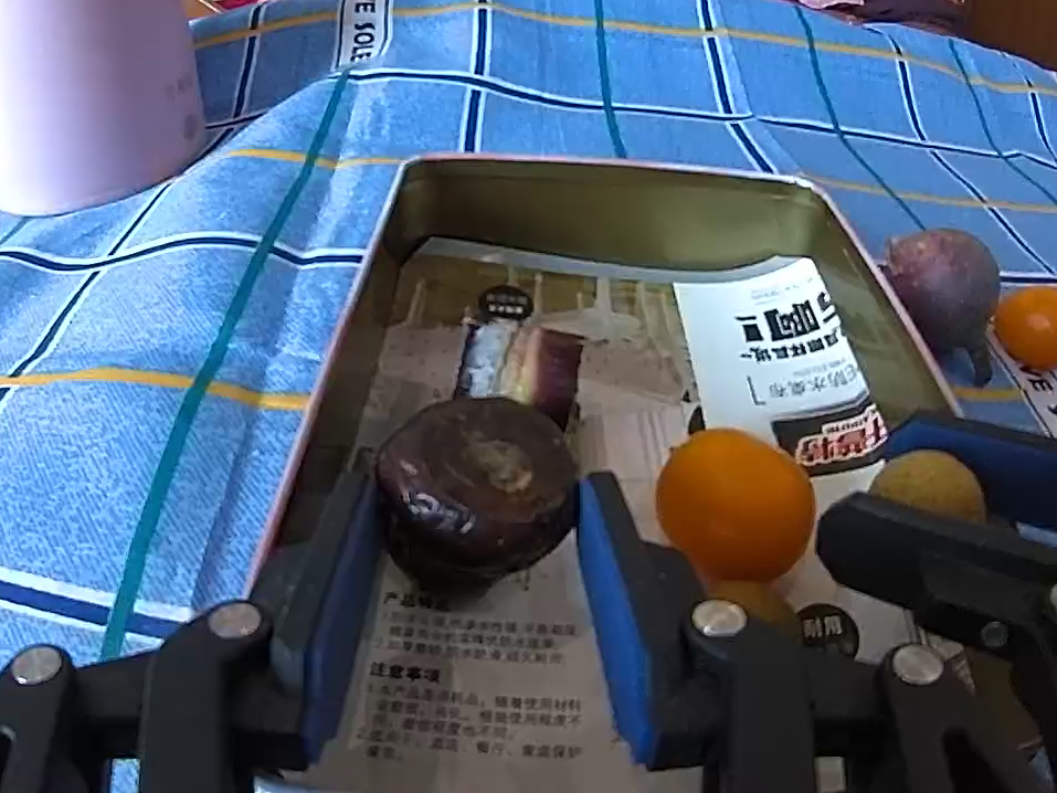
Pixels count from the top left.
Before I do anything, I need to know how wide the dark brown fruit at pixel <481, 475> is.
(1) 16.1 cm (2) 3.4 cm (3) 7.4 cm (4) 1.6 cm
2
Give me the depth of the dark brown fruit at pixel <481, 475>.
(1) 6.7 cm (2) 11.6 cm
2
